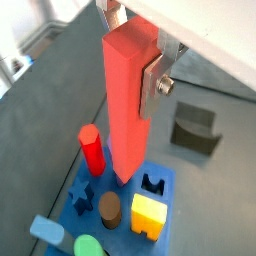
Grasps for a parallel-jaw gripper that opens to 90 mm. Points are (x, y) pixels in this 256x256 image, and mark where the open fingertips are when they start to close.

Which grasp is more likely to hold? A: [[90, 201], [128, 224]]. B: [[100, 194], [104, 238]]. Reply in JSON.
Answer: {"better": "B", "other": "blocked"}

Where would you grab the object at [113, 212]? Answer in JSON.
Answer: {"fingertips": [[105, 237], [115, 189]]}

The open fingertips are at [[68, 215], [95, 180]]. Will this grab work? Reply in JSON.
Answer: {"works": false, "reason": "blocked"}

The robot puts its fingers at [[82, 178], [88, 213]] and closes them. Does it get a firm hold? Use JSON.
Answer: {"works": false, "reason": "blocked"}

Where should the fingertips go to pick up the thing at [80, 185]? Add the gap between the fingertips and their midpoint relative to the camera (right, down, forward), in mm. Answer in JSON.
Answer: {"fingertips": [[64, 202], [99, 192]], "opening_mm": 75, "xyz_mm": [-91, 109, 333]}

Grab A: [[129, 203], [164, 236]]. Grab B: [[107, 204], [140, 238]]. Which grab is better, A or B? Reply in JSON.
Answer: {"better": "A", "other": "slips"}

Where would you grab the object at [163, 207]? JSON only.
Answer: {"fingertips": [[128, 204], [168, 226]]}

